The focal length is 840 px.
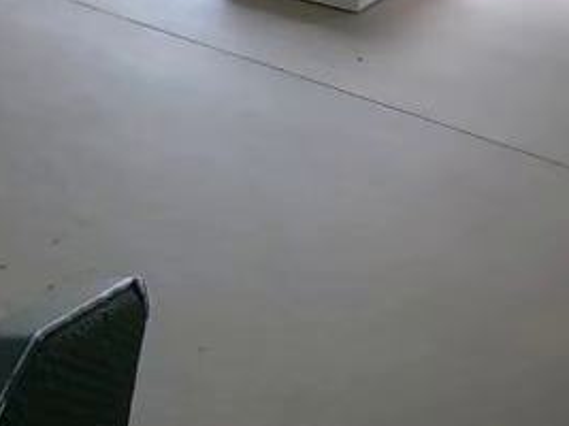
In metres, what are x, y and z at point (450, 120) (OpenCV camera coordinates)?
(0.080, -0.044, 0.399)

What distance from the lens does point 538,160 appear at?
1.198ft

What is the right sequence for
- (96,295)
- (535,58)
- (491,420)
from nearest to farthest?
1. (96,295)
2. (491,420)
3. (535,58)

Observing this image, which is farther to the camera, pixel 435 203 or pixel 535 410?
pixel 435 203

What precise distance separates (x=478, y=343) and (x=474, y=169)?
121 mm

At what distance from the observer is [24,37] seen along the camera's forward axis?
45.0 cm

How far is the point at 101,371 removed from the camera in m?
0.087

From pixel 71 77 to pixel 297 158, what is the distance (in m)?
0.127

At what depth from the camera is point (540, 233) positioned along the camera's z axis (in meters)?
0.312

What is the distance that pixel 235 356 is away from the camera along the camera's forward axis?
0.241 meters

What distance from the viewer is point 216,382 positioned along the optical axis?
0.760ft

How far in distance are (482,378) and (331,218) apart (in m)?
0.096

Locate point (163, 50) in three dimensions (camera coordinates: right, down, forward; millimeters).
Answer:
(-62, -85, 451)

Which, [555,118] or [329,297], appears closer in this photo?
[329,297]

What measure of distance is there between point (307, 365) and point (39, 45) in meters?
0.273

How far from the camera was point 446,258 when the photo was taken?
29.2 centimetres

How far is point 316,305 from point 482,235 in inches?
3.13

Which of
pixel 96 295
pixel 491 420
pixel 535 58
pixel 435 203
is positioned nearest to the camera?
pixel 96 295

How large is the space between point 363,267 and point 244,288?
0.139 ft

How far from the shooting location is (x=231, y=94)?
1.338 feet

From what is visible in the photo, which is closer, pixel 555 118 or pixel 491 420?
pixel 491 420

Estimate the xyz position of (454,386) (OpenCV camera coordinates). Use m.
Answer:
(0.049, 0.049, 0.235)

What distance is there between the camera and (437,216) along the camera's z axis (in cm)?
31.8
